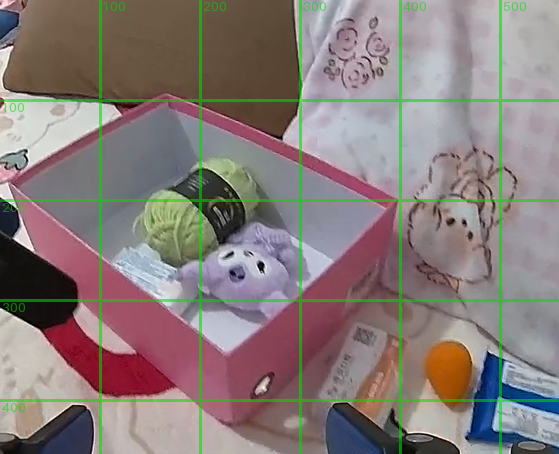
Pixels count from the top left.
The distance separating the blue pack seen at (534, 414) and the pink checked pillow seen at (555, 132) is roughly 0.237 metres.
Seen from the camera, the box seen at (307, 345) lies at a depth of 0.403 metres.
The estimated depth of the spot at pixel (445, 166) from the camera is 0.444 metres.
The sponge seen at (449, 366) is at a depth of 0.392 metres.
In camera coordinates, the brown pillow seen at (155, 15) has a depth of 0.653 metres.
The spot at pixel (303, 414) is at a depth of 0.391 metres.
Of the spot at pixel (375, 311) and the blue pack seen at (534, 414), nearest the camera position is the blue pack seen at (534, 414).
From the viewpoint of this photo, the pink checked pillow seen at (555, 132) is 0.399 metres away.
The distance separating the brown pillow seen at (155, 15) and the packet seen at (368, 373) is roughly 0.540 metres.
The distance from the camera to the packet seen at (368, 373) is 0.387 metres.
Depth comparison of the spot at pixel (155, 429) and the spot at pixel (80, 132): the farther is the spot at pixel (80, 132).
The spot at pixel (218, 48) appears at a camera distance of 0.619 metres.
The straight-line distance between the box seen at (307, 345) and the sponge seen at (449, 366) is 0.120 metres.
